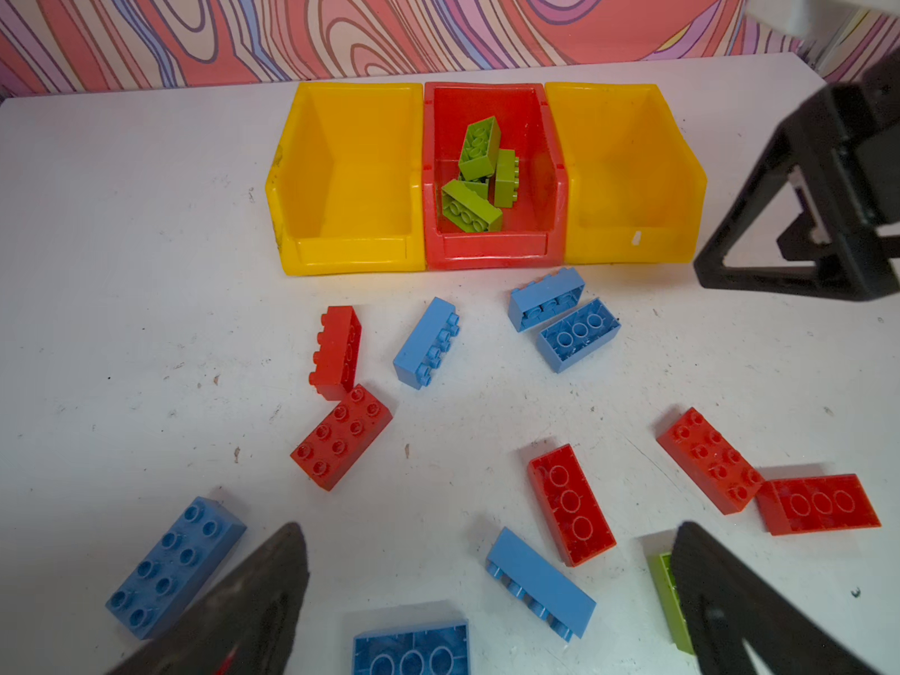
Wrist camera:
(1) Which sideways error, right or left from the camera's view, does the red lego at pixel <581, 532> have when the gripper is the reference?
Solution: Right.
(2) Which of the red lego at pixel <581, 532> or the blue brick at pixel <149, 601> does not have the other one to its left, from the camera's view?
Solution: The blue brick.
